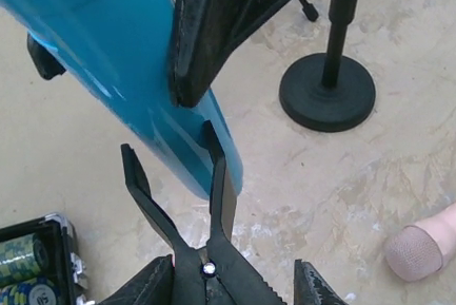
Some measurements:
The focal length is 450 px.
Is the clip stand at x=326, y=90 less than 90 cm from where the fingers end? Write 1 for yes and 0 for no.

1

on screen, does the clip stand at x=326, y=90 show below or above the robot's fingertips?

In the picture, the clip stand at x=326, y=90 is above the robot's fingertips.

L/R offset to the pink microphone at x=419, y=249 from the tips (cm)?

The TCP must translate sideways to align with the pink microphone at x=419, y=249, by 14.6 cm right.

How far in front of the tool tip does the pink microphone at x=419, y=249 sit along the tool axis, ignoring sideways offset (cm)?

Depth-wise, along the approach, the pink microphone at x=419, y=249 lies in front of the fingers by 14.0 cm.

